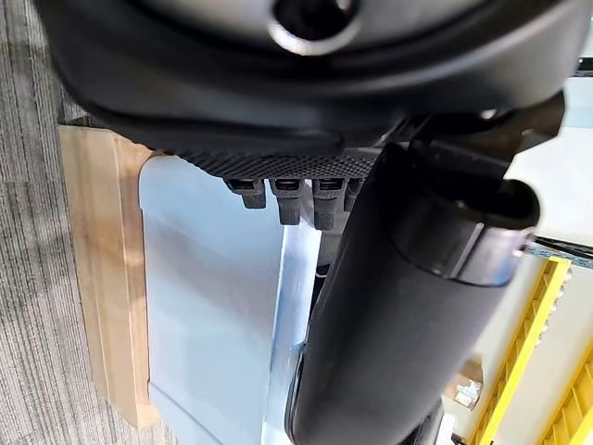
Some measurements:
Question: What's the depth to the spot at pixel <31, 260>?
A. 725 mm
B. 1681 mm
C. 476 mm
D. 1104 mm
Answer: C

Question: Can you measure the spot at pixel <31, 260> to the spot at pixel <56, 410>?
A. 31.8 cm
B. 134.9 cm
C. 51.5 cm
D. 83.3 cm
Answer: A

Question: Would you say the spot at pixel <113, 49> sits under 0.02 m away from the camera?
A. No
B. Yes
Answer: A

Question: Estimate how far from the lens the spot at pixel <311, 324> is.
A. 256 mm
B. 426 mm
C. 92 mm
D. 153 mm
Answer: C

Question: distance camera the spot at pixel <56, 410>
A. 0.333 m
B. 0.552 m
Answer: B

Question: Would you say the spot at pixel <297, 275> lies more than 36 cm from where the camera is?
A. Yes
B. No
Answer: B

